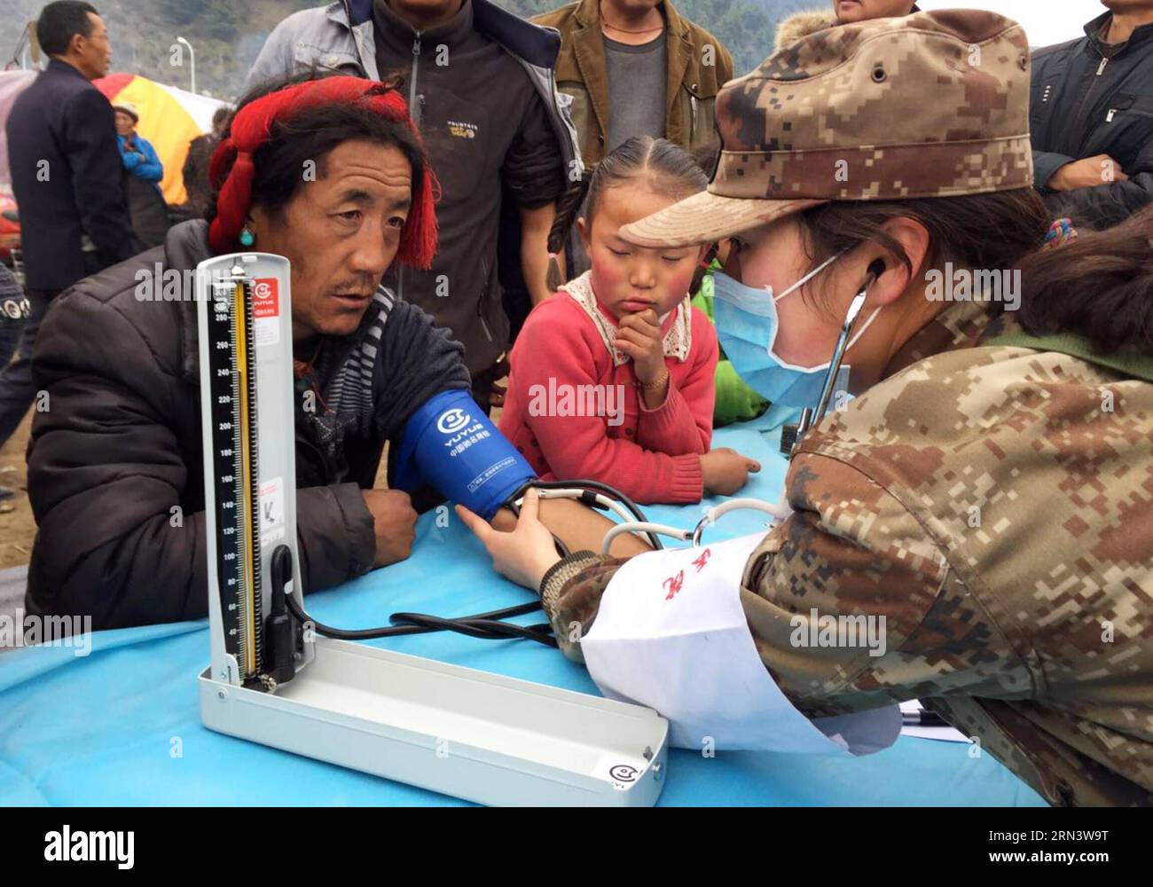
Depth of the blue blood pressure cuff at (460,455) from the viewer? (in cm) The depth is 125.3 cm.
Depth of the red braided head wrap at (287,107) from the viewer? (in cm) The depth is 113.8 cm.
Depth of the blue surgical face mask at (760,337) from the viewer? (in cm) The depth is 98.6 cm.
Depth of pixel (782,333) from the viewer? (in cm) The depth is 96.3 cm.
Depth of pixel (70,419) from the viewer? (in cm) The depth is 103.9 cm.
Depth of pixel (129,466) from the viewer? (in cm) The depth is 105.2 cm.
